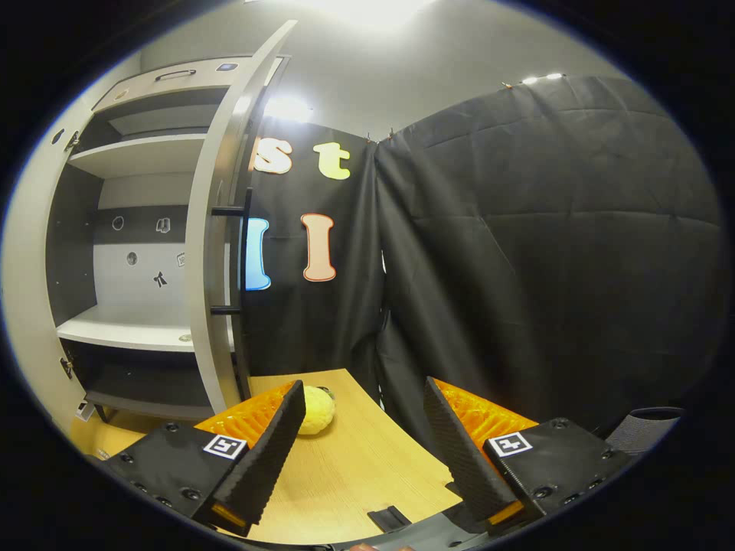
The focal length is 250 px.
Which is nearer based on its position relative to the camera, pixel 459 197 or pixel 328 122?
pixel 459 197

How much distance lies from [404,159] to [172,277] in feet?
3.413

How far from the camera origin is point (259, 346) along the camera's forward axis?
82.7cm

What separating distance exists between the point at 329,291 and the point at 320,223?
32.0 centimetres

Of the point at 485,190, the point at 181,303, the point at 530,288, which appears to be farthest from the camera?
the point at 485,190

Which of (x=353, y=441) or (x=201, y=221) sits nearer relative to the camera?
(x=201, y=221)

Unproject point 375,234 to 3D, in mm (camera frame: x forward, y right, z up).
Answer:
(1112, 38, 215)

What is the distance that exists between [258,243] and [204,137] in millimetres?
521

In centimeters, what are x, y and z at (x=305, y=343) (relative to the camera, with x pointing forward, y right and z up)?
(94.2, -25.6, -31.9)

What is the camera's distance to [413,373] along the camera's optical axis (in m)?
0.963

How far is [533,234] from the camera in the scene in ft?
1.839

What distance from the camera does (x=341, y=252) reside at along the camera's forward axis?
1044 millimetres

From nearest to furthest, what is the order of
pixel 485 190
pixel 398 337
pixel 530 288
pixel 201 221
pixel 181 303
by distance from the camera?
pixel 201 221 → pixel 181 303 → pixel 530 288 → pixel 485 190 → pixel 398 337

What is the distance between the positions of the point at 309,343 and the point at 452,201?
2.744 ft

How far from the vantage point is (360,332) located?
1.078m

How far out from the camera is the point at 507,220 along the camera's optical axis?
0.628 metres

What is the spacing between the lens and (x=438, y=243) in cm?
85.7

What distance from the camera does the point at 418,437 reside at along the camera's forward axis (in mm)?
830

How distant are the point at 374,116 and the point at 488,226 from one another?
1196 millimetres

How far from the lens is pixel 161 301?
0.425m

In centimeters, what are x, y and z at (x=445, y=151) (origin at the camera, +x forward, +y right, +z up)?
(79.6, 30.4, 54.6)

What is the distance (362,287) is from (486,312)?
56.2 centimetres

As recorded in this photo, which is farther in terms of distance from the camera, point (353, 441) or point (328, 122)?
point (328, 122)
